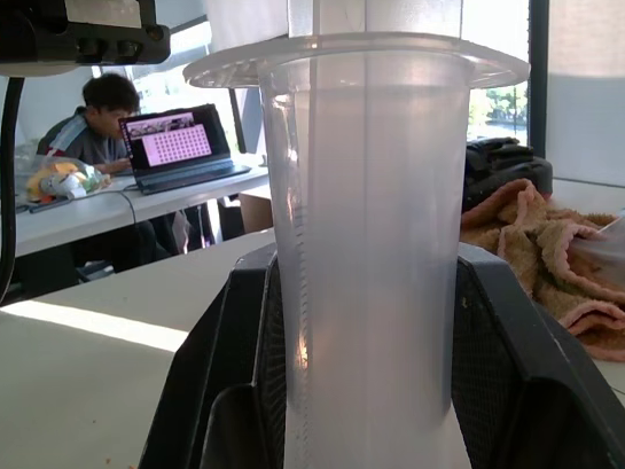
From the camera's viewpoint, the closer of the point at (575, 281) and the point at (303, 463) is the point at (303, 463).
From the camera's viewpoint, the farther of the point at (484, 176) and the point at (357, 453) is the point at (484, 176).
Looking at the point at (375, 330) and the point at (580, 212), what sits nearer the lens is the point at (375, 330).
